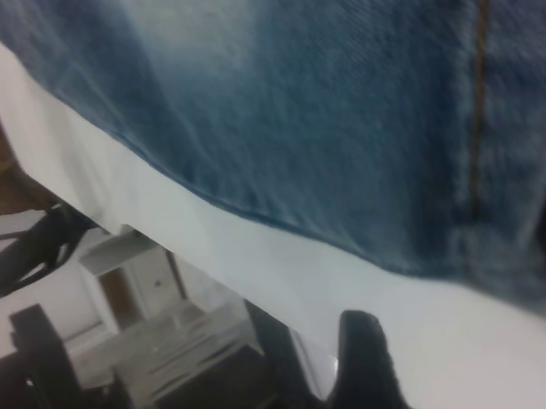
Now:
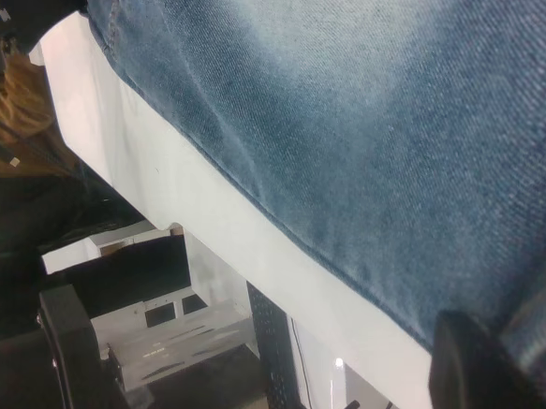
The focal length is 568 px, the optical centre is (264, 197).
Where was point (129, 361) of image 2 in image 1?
[135, 380]
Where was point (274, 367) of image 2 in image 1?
[279, 362]
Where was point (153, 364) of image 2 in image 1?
[159, 379]
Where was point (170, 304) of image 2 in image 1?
[170, 319]
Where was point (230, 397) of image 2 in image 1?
[241, 399]
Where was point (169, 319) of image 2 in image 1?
[170, 333]
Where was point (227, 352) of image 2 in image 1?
[231, 355]
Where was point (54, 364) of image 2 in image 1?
[30, 382]
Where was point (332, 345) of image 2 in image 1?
[268, 306]
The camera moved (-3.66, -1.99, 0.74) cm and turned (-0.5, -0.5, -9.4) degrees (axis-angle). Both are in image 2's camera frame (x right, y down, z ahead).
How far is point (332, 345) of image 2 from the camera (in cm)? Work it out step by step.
In image 1: (268, 306)
Lens distortion: small
Corrected for the turn = (268, 306) rotated by (0.5, 0.5, 9.4) degrees = (256, 300)
Shift in x = 256 - 332 = -76 px
Pixels from centre = 256 - 264 = -8 px
Depth = (focal length * move right - pixels from centre * move ahead) / shift = (568 * (-3.66) - (-8) * 0.74) / (-76) = (-2078.88 - (-5.92)) / (-76) = -2072.96 / (-76) = 27.3 cm
